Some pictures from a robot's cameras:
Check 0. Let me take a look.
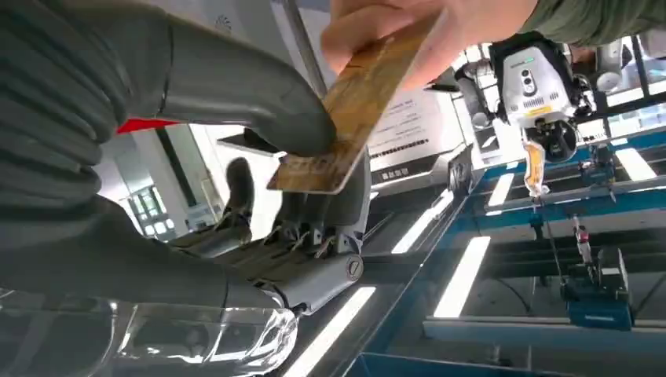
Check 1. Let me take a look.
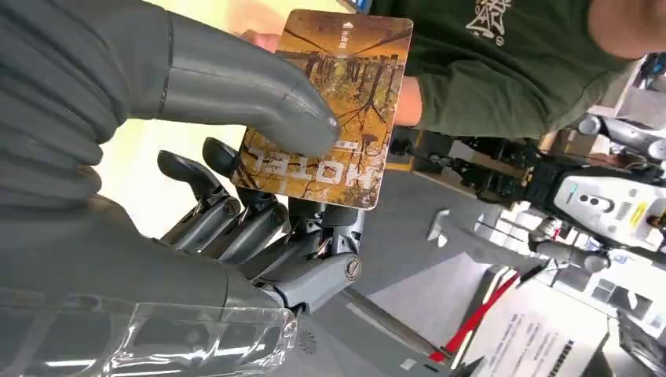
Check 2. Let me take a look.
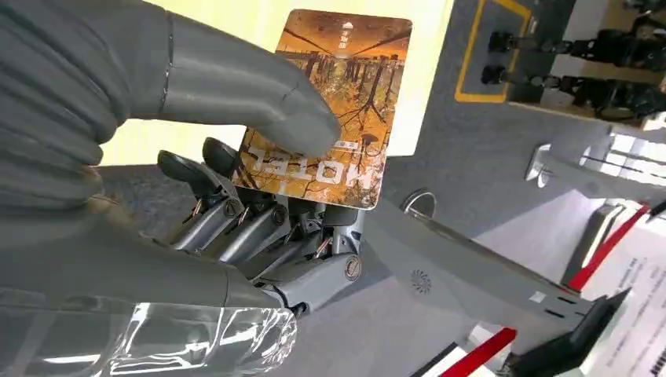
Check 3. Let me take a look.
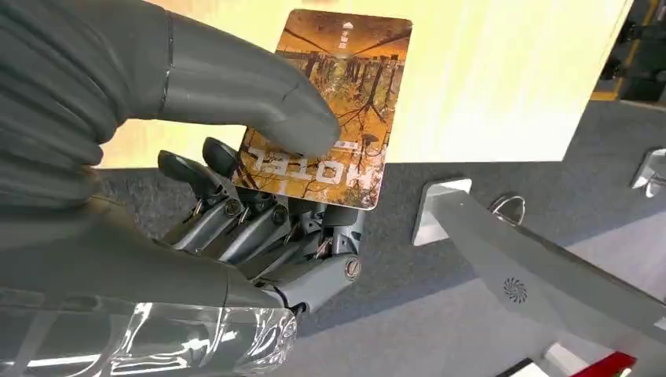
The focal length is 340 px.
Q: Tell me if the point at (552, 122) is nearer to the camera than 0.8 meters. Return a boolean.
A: True
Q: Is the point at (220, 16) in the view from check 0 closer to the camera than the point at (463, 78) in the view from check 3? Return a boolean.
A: False
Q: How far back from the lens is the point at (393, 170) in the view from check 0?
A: 6.62 meters.
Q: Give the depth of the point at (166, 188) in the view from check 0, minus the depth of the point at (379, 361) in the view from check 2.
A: 1.02 meters.
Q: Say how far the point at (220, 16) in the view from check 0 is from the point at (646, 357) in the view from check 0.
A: 2.75 meters.
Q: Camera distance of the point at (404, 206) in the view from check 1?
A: 2.69 meters.
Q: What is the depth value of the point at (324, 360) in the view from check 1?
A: 1.27 meters.
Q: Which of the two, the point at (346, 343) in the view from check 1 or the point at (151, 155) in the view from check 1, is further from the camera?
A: The point at (346, 343) in the view from check 1.
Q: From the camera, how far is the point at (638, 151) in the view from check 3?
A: 2.51 meters.
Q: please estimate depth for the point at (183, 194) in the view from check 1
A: 0.40 meters.
